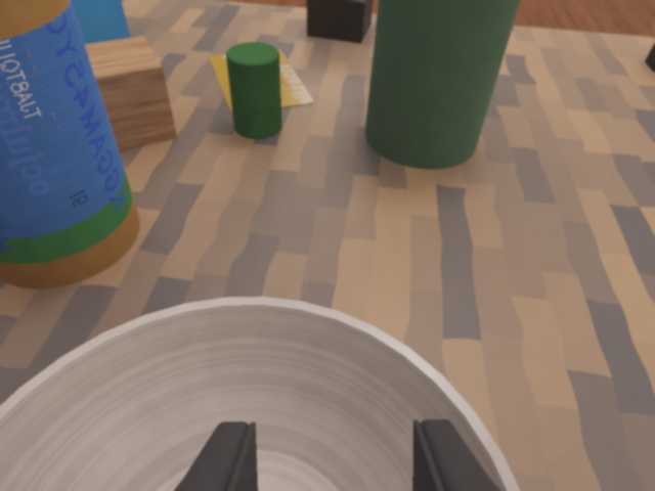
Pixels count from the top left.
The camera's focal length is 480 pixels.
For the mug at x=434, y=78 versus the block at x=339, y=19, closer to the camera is the mug.
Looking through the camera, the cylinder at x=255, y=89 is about 257 mm away.
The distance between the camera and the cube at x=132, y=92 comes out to 248 mm.
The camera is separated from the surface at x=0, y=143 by 151 mm.
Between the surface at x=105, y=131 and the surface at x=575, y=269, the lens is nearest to the surface at x=105, y=131.
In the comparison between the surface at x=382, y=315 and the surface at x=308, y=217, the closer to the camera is the surface at x=382, y=315.
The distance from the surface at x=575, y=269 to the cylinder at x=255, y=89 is 182 mm.
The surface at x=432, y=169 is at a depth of 265 mm.
